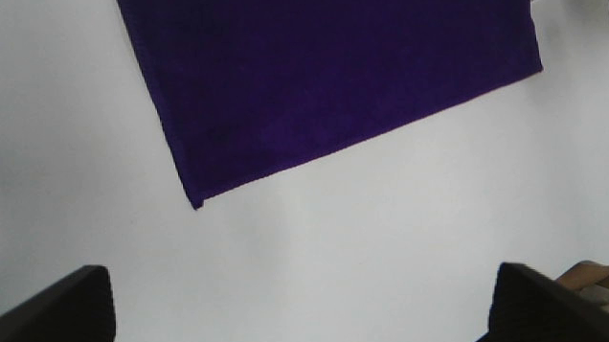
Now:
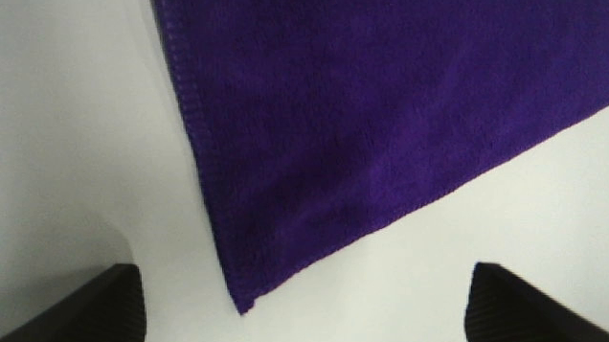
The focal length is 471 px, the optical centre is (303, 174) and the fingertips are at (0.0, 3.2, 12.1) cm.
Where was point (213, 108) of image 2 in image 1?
[166, 86]
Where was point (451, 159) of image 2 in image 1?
[341, 125]
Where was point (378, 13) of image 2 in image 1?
[277, 24]
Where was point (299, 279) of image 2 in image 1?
[234, 193]
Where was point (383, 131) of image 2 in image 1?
[283, 105]
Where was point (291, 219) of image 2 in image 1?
[224, 154]
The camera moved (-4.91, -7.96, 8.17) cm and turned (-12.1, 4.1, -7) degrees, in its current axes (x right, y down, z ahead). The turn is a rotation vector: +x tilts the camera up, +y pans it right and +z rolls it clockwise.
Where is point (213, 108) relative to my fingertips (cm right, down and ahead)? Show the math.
Match in image 1: (166, 86)
Lens distortion: small
Without the rotation = (166, 86) rotated by (12.1, -4.1, 7) degrees = (137, -47)
Disparity in y = -47 - 108 = -155 px
Pixels from centre = -47 - 174 = -221 px
Depth = (focal length * move down - pixels from centre * move ahead) / disparity = (471 * (-7.96) - (-221) * 8.17) / (-155) = (-3749.16 - (-1805.57)) / (-155) = -1943.59 / (-155) = 12.5 cm
Right of the camera = (x - centre x) * depth / focal length = (213 - 303) * 12.5 / 471 = -2.4 cm
Down from the camera = (y - centre y) * depth / focal length = (108 - 174) * 12.5 / 471 = -1.8 cm
Offset = (right, down, depth) - fingertips = (-2.4, -1.8, 12.5) - (0.0, 3.2, 12.1) = (-2.4, -5.0, 0.4) cm
Would closing now pinch that exact spot? no
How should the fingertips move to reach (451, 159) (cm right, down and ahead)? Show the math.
Match in image 1: (341, 125)
Lens distortion: small
Without the rotation = (341, 125) rotated by (12.1, -4.1, 7) degrees = (320, 24)
Disparity in y = 24 - 159 = -135 px
Pixels from centre = 24 - 174 = -150 px
Depth = (focal length * move down - pixels from centre * move ahead) / disparity = (471 * (-7.96) - (-150) * 8.17) / (-135) = (-3749.16 - (-1225.5)) / (-135) = -2523.66 / (-135) = 18.7 cm
Right of the camera = (x - centre x) * depth / focal length = (451 - 303) * 18.7 / 471 = 5.9 cm
Down from the camera = (y - centre y) * depth / focal length = (159 - 174) * 18.7 / 471 = -0.6 cm
Offset = (right, down, depth) - fingertips = (5.9, -0.6, 18.7) - (0.0, 3.2, 12.1) = (5.9, -3.8, 6.6) cm
Would closing now pinch that exact spot? no
